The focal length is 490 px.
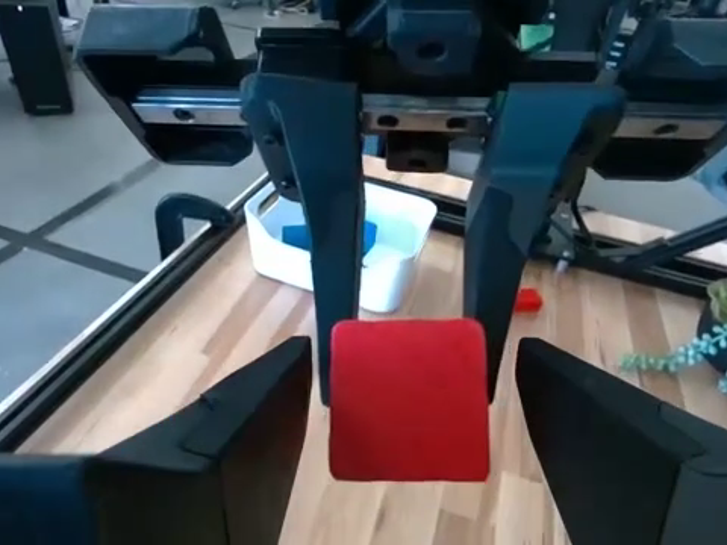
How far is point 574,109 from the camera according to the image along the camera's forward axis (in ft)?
0.377

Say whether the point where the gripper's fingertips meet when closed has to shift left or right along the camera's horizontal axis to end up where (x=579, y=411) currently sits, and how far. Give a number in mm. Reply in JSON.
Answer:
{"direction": "right", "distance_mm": 23}

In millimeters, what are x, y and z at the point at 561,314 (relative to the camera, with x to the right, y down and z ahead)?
(237, 50, 579)

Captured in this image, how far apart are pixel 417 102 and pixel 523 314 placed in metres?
0.474

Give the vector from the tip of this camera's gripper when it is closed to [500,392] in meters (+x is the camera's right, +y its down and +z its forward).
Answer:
(0.121, 0.098, 0.365)

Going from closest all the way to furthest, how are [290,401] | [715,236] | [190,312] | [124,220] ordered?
[290,401]
[190,312]
[715,236]
[124,220]

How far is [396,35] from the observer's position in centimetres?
12.4

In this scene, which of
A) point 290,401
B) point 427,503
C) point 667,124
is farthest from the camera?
point 427,503

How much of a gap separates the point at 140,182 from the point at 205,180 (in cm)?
31.3

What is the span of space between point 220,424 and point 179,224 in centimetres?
60.6

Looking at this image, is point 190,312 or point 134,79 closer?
point 134,79

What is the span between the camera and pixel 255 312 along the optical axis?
0.528 meters

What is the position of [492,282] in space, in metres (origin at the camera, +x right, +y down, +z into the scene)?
(0.031, 0.002, 0.118)

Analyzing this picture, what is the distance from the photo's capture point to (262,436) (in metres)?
0.070

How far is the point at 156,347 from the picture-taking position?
1.558 ft

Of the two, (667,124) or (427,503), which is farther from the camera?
(427,503)

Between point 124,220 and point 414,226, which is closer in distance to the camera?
point 414,226

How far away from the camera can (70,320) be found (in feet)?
5.613

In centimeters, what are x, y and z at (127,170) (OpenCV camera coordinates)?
(-123.0, -53.4, 259.7)

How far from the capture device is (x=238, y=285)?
56.1cm

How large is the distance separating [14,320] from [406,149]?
194.3 centimetres

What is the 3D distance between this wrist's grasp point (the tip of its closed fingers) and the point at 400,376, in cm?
1.9

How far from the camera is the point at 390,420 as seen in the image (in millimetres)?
89

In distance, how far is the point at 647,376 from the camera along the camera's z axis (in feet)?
1.670

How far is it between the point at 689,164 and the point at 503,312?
98 mm

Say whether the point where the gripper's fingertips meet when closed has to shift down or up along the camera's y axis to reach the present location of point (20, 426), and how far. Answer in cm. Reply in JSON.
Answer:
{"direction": "down", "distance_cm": 9.9}

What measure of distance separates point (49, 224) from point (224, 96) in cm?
239.3
